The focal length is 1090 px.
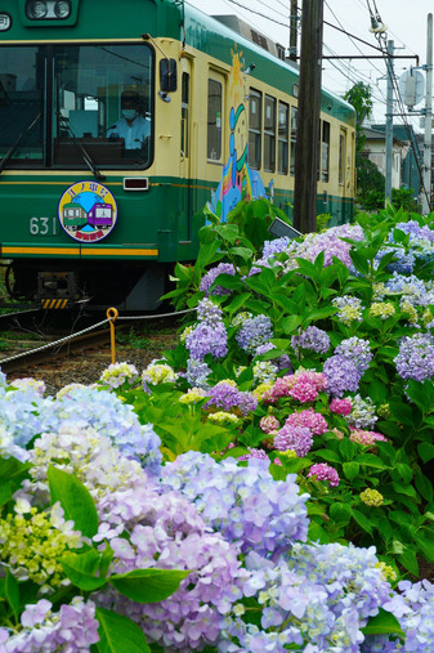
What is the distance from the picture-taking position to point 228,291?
4.53 m

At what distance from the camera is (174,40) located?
10141 mm

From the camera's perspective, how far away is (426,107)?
43106mm

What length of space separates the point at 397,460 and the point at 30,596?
269 centimetres

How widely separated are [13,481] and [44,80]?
9.34 meters

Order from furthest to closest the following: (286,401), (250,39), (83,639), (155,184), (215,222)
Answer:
(250,39) → (155,184) → (215,222) → (286,401) → (83,639)

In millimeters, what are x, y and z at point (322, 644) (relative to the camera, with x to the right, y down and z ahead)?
(140, 420, 1441)

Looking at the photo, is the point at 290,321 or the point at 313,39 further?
the point at 313,39

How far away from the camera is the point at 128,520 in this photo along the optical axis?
151 centimetres

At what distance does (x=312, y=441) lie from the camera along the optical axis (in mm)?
3542

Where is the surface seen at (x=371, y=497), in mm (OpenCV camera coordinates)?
(493, 547, 3492)

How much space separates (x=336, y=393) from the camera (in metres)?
3.95

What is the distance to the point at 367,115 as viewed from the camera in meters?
48.9

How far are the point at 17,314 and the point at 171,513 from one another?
406 inches

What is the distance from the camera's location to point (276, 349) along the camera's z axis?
401 cm

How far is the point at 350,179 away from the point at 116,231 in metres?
12.4

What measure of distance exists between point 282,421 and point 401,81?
98.8ft

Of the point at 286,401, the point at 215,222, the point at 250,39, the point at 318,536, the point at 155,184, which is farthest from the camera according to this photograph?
the point at 250,39

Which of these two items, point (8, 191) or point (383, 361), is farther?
point (8, 191)

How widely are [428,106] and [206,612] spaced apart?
43227 millimetres

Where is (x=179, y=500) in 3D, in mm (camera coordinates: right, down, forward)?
(-52, 244, 1527)

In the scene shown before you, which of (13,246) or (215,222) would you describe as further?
(13,246)

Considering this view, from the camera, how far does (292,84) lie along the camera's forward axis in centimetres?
1582
